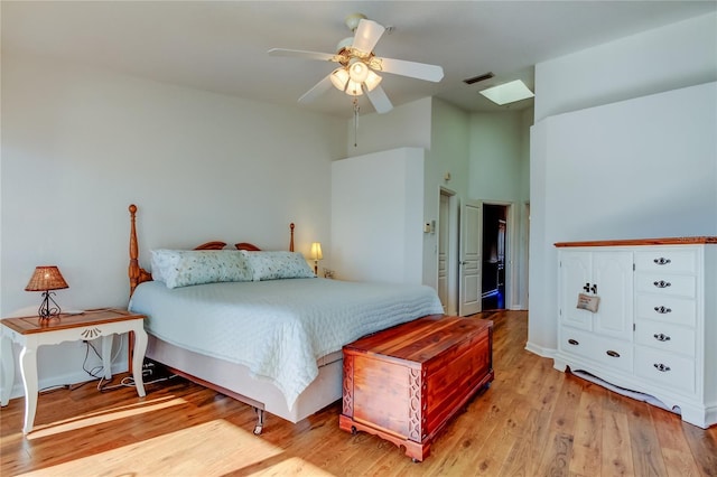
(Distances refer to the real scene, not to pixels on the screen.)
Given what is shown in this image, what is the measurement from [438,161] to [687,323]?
323 centimetres

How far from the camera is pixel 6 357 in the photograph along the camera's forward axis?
2.83m

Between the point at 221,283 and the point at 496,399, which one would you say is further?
the point at 221,283

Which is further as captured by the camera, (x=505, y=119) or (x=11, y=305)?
(x=505, y=119)

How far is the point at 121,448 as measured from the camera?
2.13 m

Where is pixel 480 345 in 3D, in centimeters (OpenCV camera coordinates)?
(93, 82, 281)

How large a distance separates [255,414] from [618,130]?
150 inches

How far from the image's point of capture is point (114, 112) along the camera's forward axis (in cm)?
343

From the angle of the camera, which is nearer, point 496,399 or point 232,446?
point 232,446

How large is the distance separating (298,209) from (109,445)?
330cm

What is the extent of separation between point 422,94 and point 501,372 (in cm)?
335

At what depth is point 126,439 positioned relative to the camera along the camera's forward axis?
87.7 inches

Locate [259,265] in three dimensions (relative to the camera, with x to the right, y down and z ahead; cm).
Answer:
(-105, 29, 390)

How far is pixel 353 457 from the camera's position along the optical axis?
6.63ft

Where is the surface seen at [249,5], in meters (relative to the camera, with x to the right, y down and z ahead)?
(-0.79, -1.68, 2.65)

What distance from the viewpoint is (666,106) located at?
303 centimetres

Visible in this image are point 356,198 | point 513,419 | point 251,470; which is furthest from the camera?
point 356,198

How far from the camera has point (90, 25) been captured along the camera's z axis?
2764mm

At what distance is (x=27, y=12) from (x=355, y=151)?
3.82 metres

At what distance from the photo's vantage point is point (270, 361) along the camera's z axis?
2.13m

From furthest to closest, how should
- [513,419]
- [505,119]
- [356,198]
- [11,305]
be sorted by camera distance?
[505,119] > [356,198] > [11,305] > [513,419]

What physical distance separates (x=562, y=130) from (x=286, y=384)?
11.3ft

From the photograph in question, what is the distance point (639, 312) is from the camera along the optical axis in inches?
108
